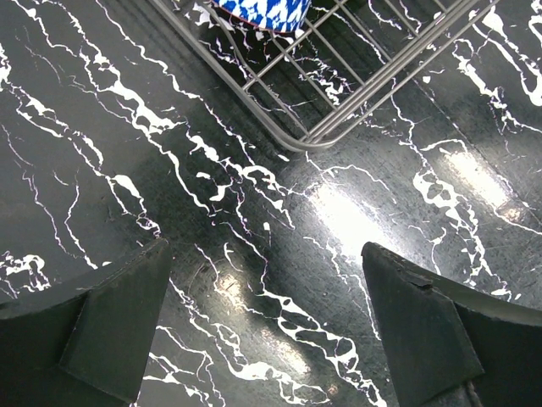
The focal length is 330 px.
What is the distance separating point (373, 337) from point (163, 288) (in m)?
0.210

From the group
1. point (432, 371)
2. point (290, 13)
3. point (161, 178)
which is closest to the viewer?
point (432, 371)

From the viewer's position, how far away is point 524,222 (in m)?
0.286

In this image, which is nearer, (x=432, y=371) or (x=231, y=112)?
(x=432, y=371)

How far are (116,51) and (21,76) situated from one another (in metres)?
0.082

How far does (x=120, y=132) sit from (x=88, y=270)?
4.65 inches

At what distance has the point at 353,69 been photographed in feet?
0.931

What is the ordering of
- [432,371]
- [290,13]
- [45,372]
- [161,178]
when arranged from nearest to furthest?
[45,372] → [432,371] → [290,13] → [161,178]

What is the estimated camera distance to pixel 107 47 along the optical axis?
10.95 inches

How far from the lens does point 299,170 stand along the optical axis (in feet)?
0.921

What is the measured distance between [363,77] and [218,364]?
273 millimetres

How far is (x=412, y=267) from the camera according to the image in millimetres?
109

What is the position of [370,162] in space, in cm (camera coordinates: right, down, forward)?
(8.4, -3.8, 28.3)

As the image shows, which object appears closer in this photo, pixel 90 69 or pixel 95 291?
pixel 95 291

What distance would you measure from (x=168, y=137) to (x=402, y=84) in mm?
207

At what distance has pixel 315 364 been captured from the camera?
0.911 ft

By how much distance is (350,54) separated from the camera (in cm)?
28.4

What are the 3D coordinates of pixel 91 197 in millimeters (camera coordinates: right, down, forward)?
(-152, -7, 275)

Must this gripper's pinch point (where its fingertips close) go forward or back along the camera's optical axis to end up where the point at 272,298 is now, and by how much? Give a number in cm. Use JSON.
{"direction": "forward", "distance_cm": 12.9}

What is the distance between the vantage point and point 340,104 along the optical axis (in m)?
0.282

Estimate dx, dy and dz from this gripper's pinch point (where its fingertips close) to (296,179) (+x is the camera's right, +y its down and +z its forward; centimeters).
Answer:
(2.3, -4.2, 13.1)

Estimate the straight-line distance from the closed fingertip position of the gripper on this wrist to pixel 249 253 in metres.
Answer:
0.132

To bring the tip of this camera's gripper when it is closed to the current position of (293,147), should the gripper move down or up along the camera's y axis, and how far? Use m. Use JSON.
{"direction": "up", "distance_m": 0.070}

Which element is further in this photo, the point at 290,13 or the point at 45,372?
the point at 290,13

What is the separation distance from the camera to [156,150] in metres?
0.277

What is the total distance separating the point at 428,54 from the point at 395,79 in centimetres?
3.8

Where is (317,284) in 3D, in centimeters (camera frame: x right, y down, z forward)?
(3.8, 6.6, 27.9)
